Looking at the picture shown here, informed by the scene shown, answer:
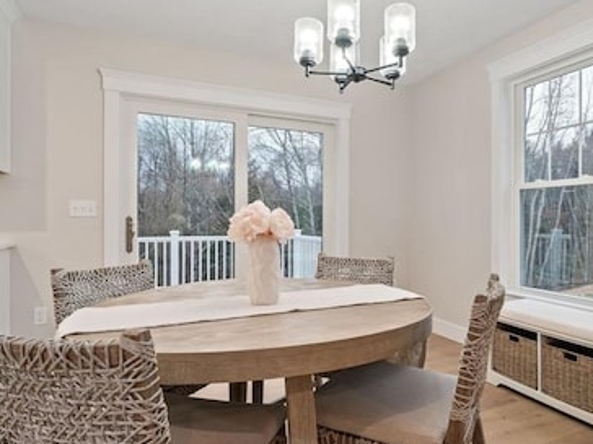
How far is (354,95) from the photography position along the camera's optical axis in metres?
4.14

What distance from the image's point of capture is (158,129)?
3.68 meters

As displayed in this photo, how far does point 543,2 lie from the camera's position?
8.66 feet

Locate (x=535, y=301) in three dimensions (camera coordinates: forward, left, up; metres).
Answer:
(2.75, -1.56, -0.52)

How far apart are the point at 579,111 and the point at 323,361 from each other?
267 centimetres

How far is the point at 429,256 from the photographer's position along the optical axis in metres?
4.09

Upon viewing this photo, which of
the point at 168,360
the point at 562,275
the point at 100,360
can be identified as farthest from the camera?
the point at 562,275

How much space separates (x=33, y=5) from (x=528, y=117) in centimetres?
349

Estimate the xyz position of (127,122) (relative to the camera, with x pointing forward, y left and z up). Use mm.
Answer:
(3582, 1247, 758)

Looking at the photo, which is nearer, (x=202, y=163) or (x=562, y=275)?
(x=562, y=275)

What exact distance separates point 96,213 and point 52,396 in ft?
9.14

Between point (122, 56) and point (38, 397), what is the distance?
10.3 feet

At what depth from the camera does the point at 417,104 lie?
4266 millimetres

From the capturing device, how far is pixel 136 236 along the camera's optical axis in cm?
361

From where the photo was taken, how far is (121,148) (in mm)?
3557

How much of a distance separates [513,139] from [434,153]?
86 cm

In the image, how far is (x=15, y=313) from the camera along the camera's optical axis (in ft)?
10.7

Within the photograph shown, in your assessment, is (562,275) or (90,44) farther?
(90,44)

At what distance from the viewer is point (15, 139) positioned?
10.7ft

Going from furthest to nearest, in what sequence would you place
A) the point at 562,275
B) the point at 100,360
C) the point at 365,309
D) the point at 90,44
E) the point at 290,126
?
1. the point at 290,126
2. the point at 90,44
3. the point at 562,275
4. the point at 365,309
5. the point at 100,360

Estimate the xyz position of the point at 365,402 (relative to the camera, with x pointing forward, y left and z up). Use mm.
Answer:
(1416, -228, -573)

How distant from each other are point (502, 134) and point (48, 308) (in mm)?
3487

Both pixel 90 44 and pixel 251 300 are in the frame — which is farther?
pixel 90 44
